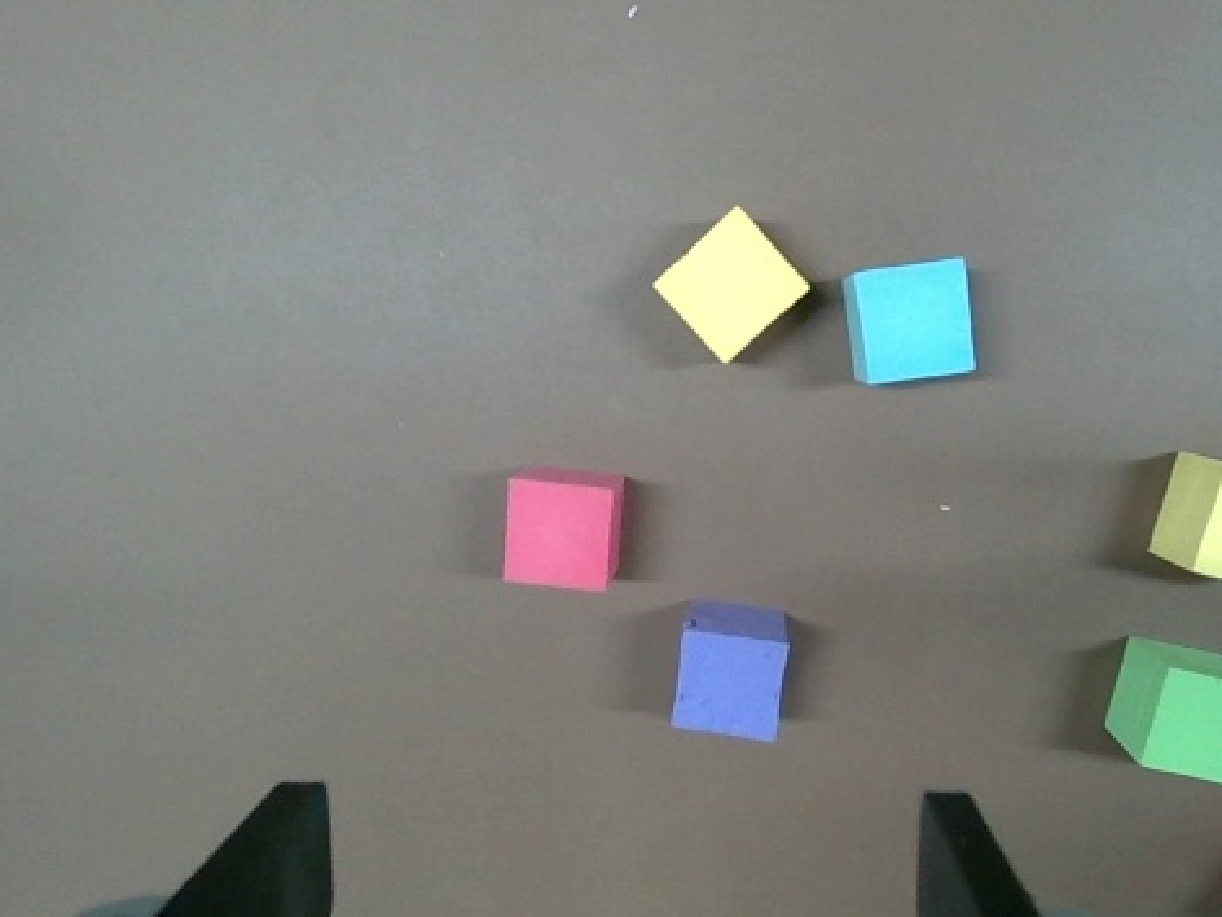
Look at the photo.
Were the wrist camera rolled upside down about its lens axis, would the yellow foam cube at (728, 286) show up to the right or left of the green block at (1184, 713)?
=> right
To approach the green block at (1184, 713) from the side away from the yellow foam cube at (728, 286), do I come in from the left or right, in the camera view?
=> right
If this image were a map with north pointing down, which of the yellow foam cube at (728, 286) or the green block at (1184, 713) would lie further north?
=> the green block
If you index the photo as a matrix with rows counted from the top, does the yellow foam cube at (728, 286) sit in a later row than the green block at (1184, 713)?
=> no
